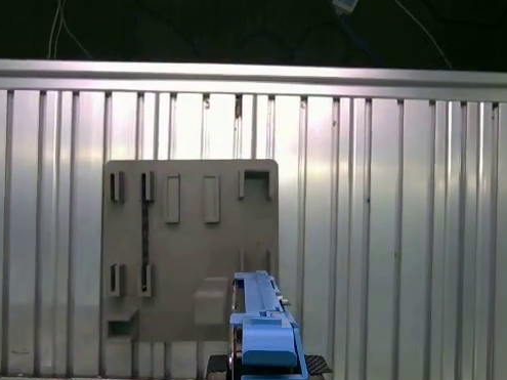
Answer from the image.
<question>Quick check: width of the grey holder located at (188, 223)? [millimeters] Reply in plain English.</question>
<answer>I'd say 208mm.</answer>
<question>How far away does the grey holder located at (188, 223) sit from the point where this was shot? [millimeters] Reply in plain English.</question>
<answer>Depth: 487mm.</answer>
